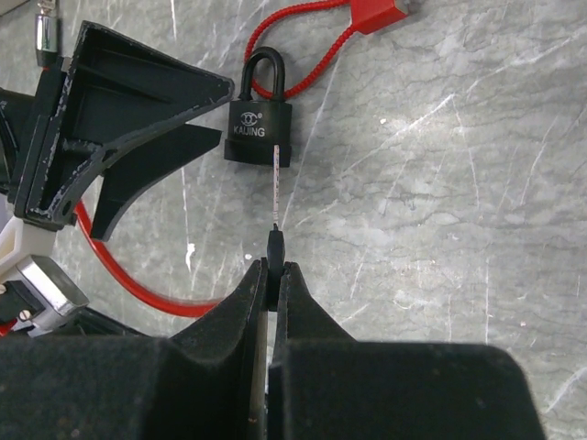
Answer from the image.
Operator: the depth at the surface at (197, 241)?
[A] 40.4 cm
[B] 98.3 cm
[C] 153.4 cm
[D] 63.0 cm
Robot: A
Operator: The surface at (317, 114) and the surface at (240, 309): which is further from the camera?
[A] the surface at (317, 114)
[B] the surface at (240, 309)
Robot: A
Operator: how far away is the surface at (470, 85) from the camera in this shot
[A] 23.2 cm
[B] 15.0 cm
[C] 35.9 cm
[D] 9.7 cm
Robot: A
Operator: Is the surface at (160, 159) or is the surface at (277, 308) the farther one from the camera?
[A] the surface at (160, 159)
[B] the surface at (277, 308)
Robot: A
